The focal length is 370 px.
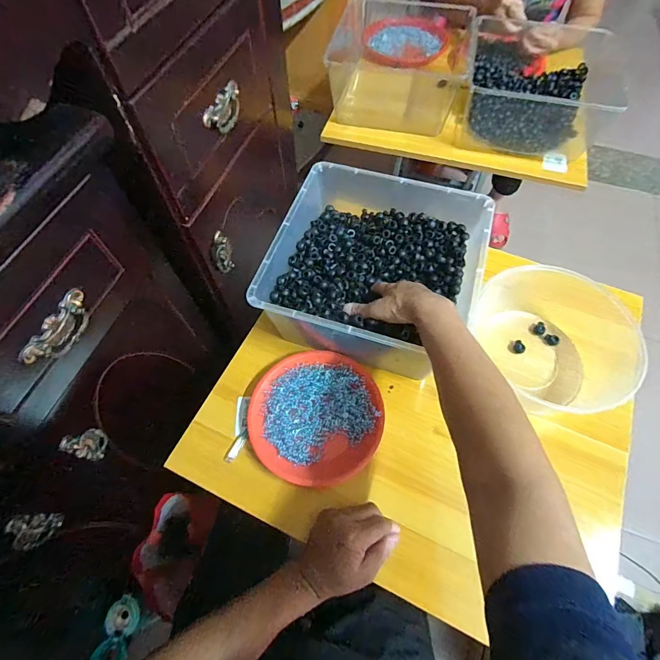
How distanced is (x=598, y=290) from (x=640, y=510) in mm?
1058

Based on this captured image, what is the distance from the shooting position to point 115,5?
0.32m

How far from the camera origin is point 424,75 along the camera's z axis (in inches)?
40.57

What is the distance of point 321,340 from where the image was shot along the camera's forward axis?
23.83 inches

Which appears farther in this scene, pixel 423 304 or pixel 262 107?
pixel 262 107

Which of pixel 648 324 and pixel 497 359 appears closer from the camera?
pixel 497 359

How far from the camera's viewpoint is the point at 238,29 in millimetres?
499

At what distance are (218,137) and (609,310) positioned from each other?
625mm

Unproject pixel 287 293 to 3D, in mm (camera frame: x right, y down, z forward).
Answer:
(-65, -57, 571)

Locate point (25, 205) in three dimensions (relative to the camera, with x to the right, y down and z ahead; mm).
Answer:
(-259, -106, 315)

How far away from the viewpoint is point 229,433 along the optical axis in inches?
21.89

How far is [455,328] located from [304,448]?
0.27 m

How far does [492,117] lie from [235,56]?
0.65 meters

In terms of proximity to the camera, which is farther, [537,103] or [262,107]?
[537,103]

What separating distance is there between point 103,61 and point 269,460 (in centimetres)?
48.1

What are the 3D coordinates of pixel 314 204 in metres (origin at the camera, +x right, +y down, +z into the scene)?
(-0.027, -0.218, 0.646)

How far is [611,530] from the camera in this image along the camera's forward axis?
0.51 m

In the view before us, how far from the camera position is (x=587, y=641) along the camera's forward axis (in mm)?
216

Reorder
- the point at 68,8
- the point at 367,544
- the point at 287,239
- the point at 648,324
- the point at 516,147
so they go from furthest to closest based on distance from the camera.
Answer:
the point at 648,324 → the point at 516,147 → the point at 287,239 → the point at 367,544 → the point at 68,8

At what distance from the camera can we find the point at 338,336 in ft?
1.99

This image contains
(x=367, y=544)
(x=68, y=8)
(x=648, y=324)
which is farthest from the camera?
(x=648, y=324)

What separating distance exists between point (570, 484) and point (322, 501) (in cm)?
39.0

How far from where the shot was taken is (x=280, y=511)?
493 millimetres
